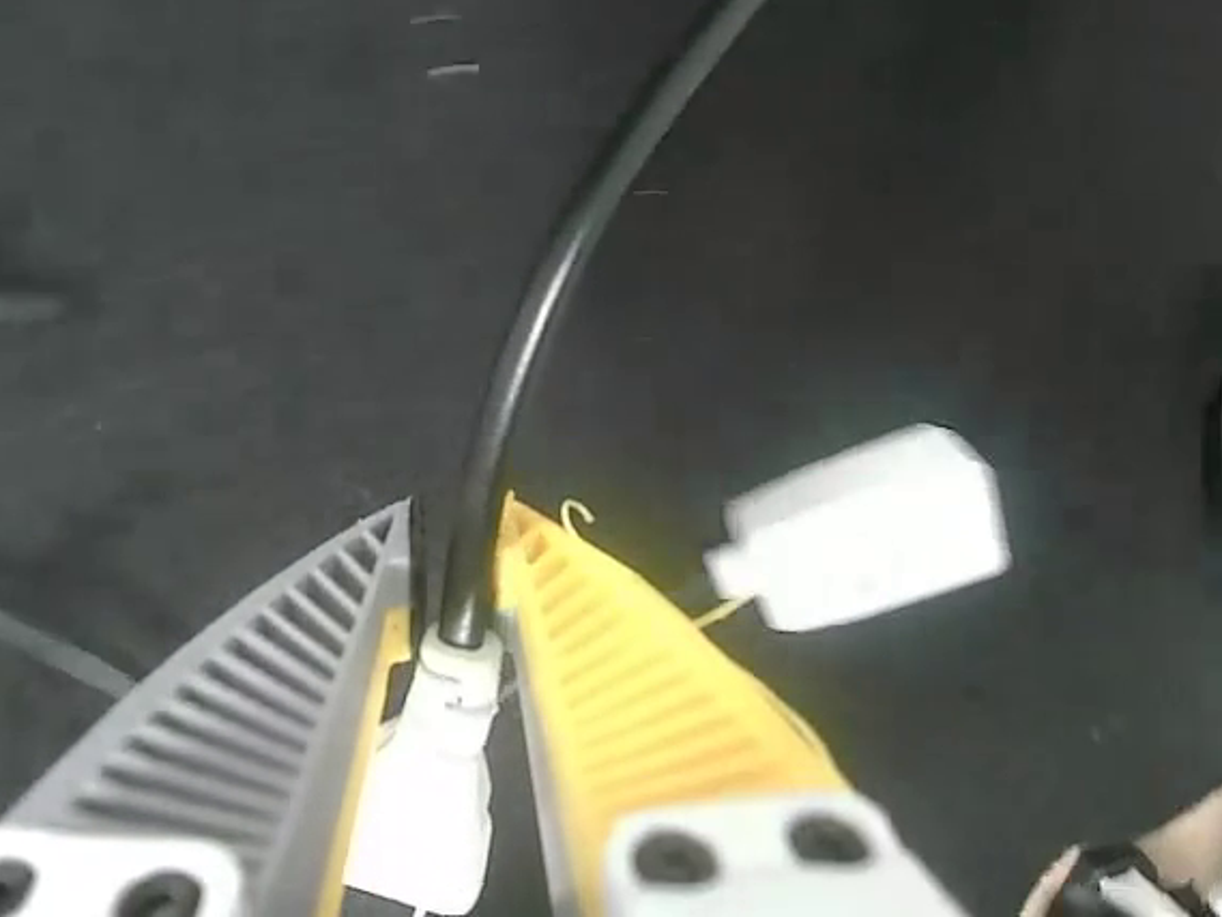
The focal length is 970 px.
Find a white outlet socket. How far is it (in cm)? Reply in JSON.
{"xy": [868, 527], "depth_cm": 21.4}
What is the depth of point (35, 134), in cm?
18.2
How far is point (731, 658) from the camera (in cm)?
22.9
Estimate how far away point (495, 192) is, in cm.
19.0
